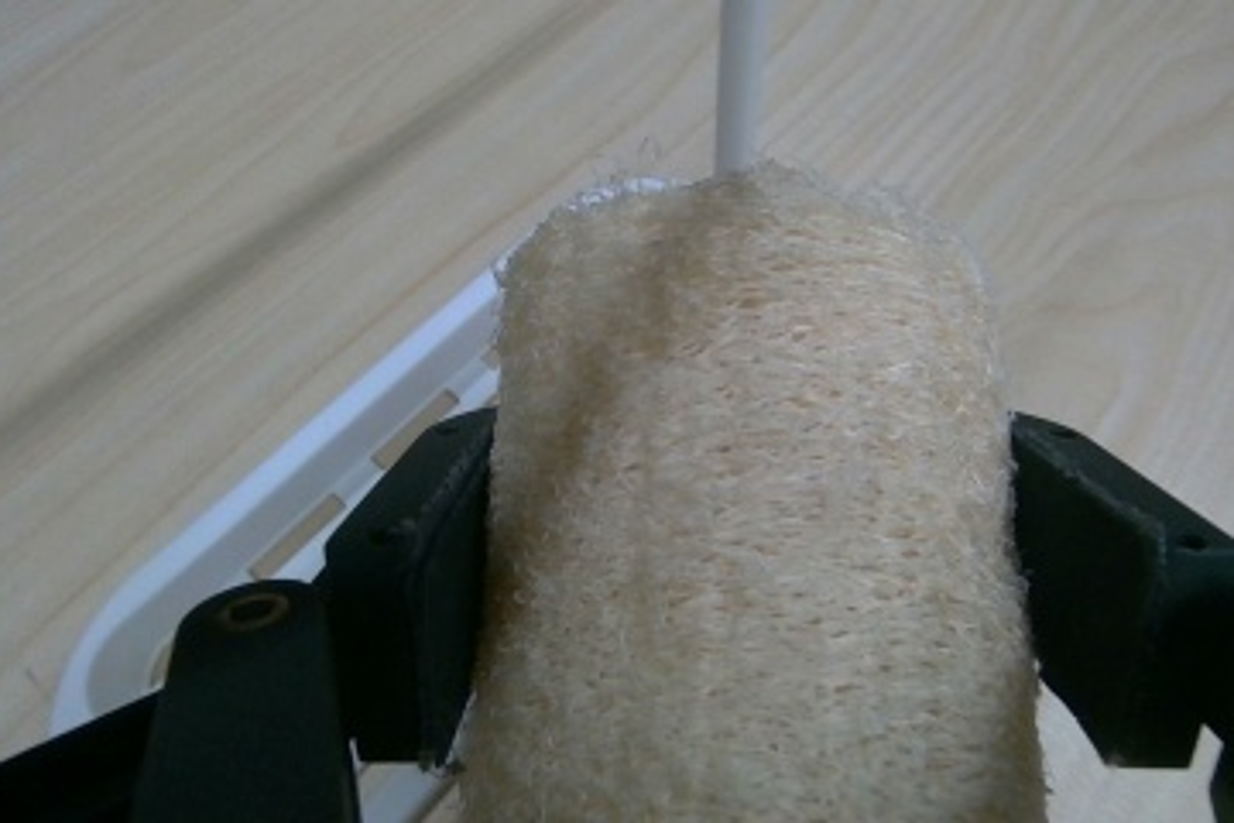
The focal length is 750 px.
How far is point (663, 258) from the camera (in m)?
0.063
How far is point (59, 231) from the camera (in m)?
0.187
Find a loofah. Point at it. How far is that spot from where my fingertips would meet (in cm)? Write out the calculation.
Where the fingertips would meet: pixel (742, 461), depth: about 11.4 cm
Loofah: pixel (755, 656), depth: about 5.4 cm
Forward = object depth - fingertip depth = 5.4 - 11.4 = -6.0 cm
Right of the fingertips: about -0.4 cm
Down from the fingertips: about 1.0 cm
Distance = sqrt(forward^2 + right^2 + down^2) = sqrt((-6.0)^2 + (-0.4)^2 + 1.0^2) = 6.1 cm
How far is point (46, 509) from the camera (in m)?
0.158
